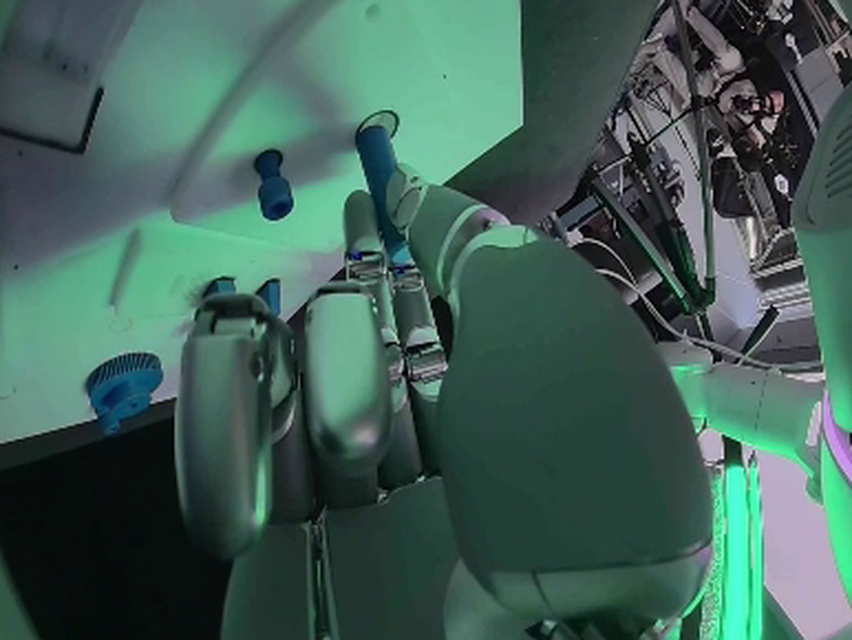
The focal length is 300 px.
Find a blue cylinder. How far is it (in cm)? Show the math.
Pixel: (277, 199)
Edges: (266, 151), (280, 220)
Size in pixels = √((280 − 266)² + (220 − 151)²) = 70 px
Actual size ≈ 2.4 cm
Depth = focal length × actual size / size in pixels = 300 × 2.4 / 70 = 10.3 cm
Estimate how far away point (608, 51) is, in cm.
18.9
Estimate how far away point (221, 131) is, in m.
0.076
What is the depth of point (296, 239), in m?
0.160
